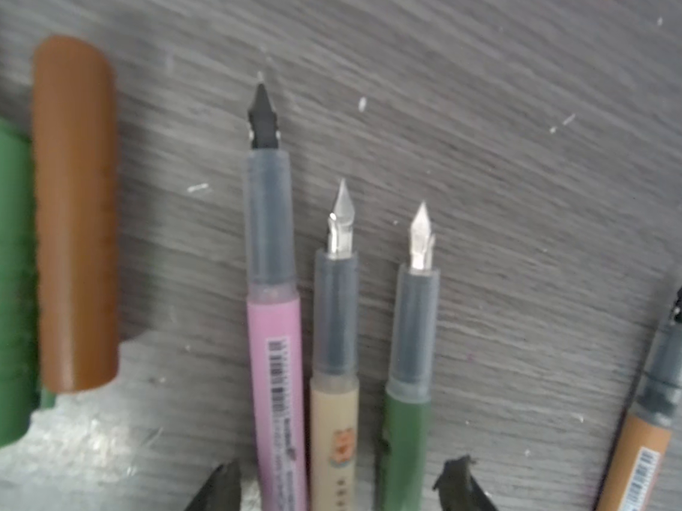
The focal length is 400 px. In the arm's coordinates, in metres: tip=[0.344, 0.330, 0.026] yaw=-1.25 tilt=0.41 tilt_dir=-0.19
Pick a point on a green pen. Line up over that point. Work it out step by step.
Green pen: at (418, 278)
Where the gripper would land: (338, 471)
Gap right in the picture ≈ 0.021 m
Gap up in the picture ≈ 0.044 m
Picture right, in the arm's axes = (cos(yaw), sin(yaw)) = (cos(-1.25), sin(-1.25)) = (0.315, -0.949)
Picture up, in the arm's axes = (-sin(yaw), cos(yaw)) = (0.949, 0.315)
Move = gap right × picture right + gap up × picture up = 0.021 × (0.315, -0.949) + 0.044 × (0.949, 0.315) = (0.048, -0.006) m
Goal = tip + move = (0.344, 0.330) + (0.048, -0.006) = (0.392, 0.324) m
Distance to move = √(0.048² + (-0.006)²) = 0.048 m
Lined up already (within 0.02 m)? 0.048 ≥ 0.02, so no
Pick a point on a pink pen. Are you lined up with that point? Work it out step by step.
Pink pen: at (275, 301)
Where the gripper would land: (338, 471)
Gap right in the picture ≈ -0.015 m
Gap up in the picture ≈ 0.041 m
Picture right, in the arm's axes = (cos(yaw), sin(yaw)) = (cos(-1.25), sin(-1.25)) = (0.315, -0.949)
Picture up, in the arm's axes = (-sin(yaw), cos(yaw)) = (0.949, 0.315)
Move = gap right × picture right + gap up × picture up = -0.015 × (0.315, -0.949) + 0.041 × (0.949, 0.315) = (0.034, 0.027) m
Goal = tip + move = (0.344, 0.330) + (0.034, 0.027) = (0.378, 0.357) m
Distance to move = √(0.034² + 0.027²) = 0.043 m
Lined up (within 0.02 m)? 0.043 ≥ 0.02, so no
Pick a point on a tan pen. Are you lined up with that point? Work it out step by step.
Tan pen: at (646, 431)
Where the gripper would land: (338, 471)
Gap right in the picture ≈ 0.099 m
Gap up in the picture ≈ -0.006 m (measured parallel to the ground, though from here the point appears above the landing spot)
Picture right, in the arm's axes = (cos(yaw), sin(yaw)) = (cos(-1.25), sin(-1.25)) = (0.315, -0.949)
Picture up, in the arm's axes = (-sin(yaw), cos(yaw)) = (0.949, 0.315)
Move = gap right × picture right + gap up × picture up = 0.099 × (0.315, -0.949) + (-0.006) × (0.949, 0.315) = (0.025, -0.096) m
Goal = tip + move = (0.344, 0.330) + (0.025, -0.096) = (0.369, 0.234) m
Distance to move = √(0.025² + (-0.096)²) = 0.099 m
Lined up (within 0.02 m)? 0.099 ≥ 0.02, so no
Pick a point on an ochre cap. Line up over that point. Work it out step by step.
Ochre cap: at (75, 94)
Where the gripper would land: (338, 471)
Gap right in the picture ≈ -0.048 m
Gap up in the picture ≈ 0.078 m
Picture right, in the arm's axes = (cos(yaw), sin(yaw)) = (cos(-1.25), sin(-1.25)) = (0.315, -0.949)
Picture up, in the arm's axes = (-sin(yaw), cos(yaw)) = (0.949, 0.315)
Move = gap right × picture right + gap up × picture up = -0.048 × (0.315, -0.949) + 0.078 × (0.949, 0.315) = (0.059, 0.070) m
Goal = tip + move = (0.344, 0.330) + (0.059, 0.070) = (0.403, 0.400) m
Distance to move = √(0.059² + 0.070²) = 0.092 m
Lined up already (within 0.02 m)? 0.092 ≥ 0.02, so no
